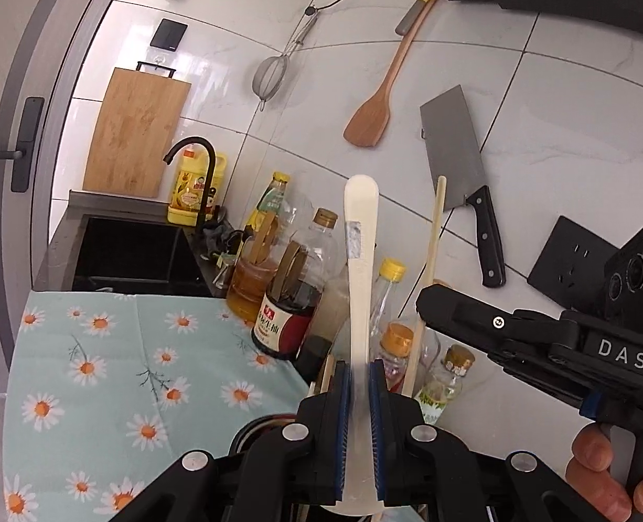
What distance separates the sink at pixel (129, 254) from the camera? In m, please. ~0.875 m
Please verify whether the lens is less than 0.06 m from the cream plastic spoon at pixel (360, 254). nope
Which one's nearer, the cutting board at pixel (137, 133) or pixel (121, 367)? pixel (121, 367)
Would the cleaver at pixel (457, 160) be more than 0.22 m from the camera in this shot? yep
Pixel (255, 454) or pixel (396, 33): which one is farther away from the camera? pixel (396, 33)
Pixel (603, 463) — depth? In m, please. ~0.082 m
Which is the closer of the two, pixel (389, 93) or pixel (86, 355)? pixel (86, 355)
